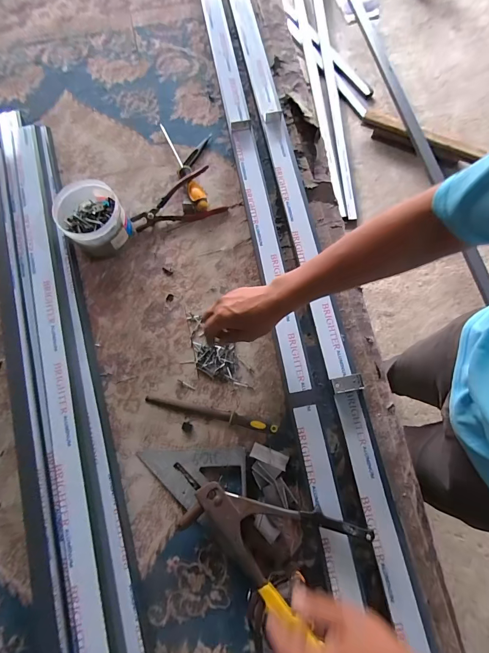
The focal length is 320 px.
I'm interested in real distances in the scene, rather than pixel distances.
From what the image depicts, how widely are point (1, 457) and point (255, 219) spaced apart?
60.9 cm

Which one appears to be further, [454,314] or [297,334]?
[454,314]

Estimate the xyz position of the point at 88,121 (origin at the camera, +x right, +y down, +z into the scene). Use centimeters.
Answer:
(-36.4, -47.7, 75.0)

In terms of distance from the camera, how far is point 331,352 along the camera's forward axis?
0.552 m

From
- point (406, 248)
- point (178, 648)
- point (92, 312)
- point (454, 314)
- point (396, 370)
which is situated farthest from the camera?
point (454, 314)

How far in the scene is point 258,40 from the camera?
2.572 ft

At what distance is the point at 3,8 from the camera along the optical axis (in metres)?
0.887

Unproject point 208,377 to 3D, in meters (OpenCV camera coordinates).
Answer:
(-0.063, 0.090, 0.569)

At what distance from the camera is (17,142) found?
2.185 feet

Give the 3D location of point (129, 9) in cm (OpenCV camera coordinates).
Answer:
(-31.3, -86.0, 87.4)

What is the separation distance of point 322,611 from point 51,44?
129.5 cm

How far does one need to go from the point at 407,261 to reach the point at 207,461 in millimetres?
418

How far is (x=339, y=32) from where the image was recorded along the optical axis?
2003 mm

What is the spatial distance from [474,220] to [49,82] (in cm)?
99.0

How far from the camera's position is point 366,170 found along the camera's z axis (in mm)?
1633

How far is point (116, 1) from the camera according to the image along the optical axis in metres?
0.887

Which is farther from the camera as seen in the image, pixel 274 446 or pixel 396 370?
pixel 396 370

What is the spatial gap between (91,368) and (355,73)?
212.7 cm

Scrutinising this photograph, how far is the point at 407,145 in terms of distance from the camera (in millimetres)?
1649

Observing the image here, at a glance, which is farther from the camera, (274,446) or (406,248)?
(274,446)

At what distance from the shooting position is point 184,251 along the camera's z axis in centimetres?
64.4

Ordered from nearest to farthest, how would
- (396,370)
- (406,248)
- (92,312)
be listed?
1. (406,248)
2. (92,312)
3. (396,370)

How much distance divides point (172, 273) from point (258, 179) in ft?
0.866
